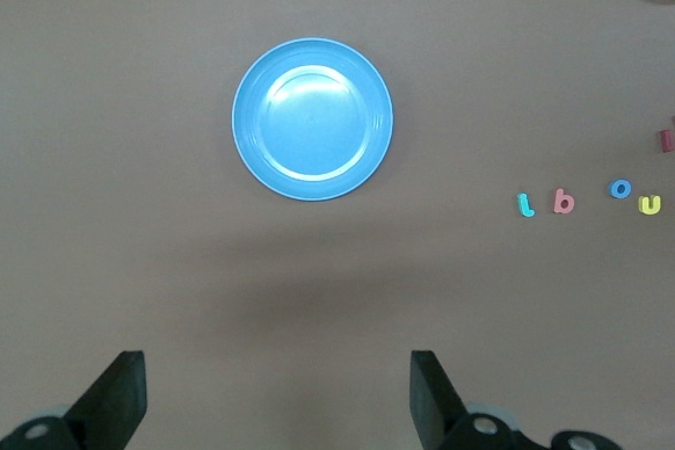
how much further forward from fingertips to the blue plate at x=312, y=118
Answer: That'd be 413 millimetres.
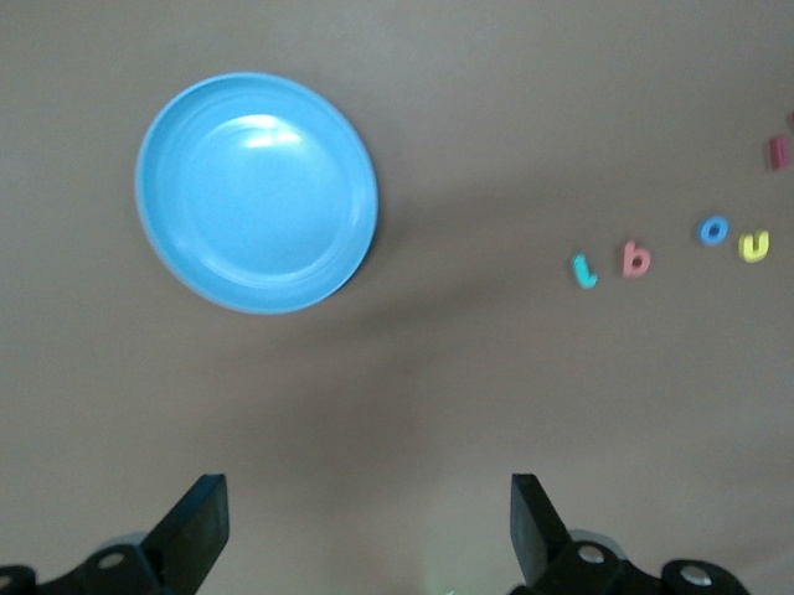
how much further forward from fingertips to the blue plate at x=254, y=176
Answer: That'd be 257 millimetres.
